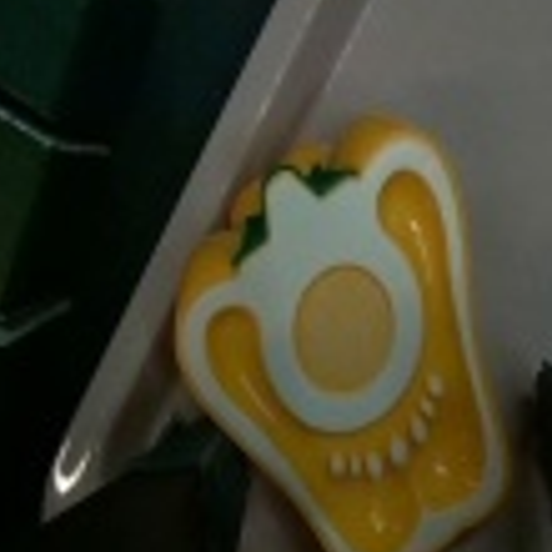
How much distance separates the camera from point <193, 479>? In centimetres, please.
I'd estimate 11.3 centimetres.
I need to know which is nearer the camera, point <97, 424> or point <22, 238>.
The closer one is point <22, 238>.
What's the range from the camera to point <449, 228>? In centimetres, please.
It's about 12.2 centimetres away.
